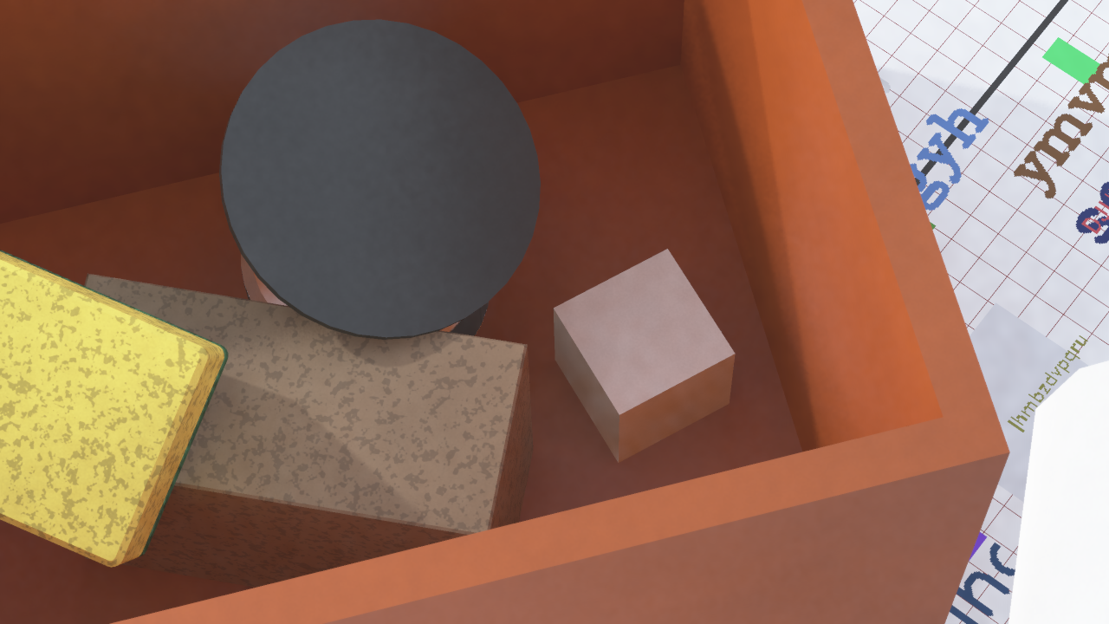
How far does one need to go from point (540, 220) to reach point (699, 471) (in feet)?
0.361

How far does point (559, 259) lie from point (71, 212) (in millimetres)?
175

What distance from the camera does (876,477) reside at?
0.719m

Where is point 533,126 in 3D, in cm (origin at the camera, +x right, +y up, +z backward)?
(-0.8, 6.7, -100.6)

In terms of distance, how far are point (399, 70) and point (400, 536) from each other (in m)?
0.147

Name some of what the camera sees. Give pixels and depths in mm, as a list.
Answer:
- coaster (379, 179): 872 mm

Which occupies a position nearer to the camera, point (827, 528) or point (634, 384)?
point (827, 528)

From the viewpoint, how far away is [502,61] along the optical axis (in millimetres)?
980

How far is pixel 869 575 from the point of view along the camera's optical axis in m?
0.789

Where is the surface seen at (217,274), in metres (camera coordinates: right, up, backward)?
(-0.119, 0.013, -0.984)

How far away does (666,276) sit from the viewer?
36.72 inches

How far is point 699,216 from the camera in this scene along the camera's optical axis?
0.991 m

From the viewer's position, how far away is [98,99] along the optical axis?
932 mm

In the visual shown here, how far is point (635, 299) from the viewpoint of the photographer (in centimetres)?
92.9

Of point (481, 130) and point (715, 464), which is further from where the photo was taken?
point (715, 464)

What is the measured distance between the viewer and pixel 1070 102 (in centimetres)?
101.1

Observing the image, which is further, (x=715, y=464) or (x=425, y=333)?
(x=715, y=464)

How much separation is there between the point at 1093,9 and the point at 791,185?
0.223 m
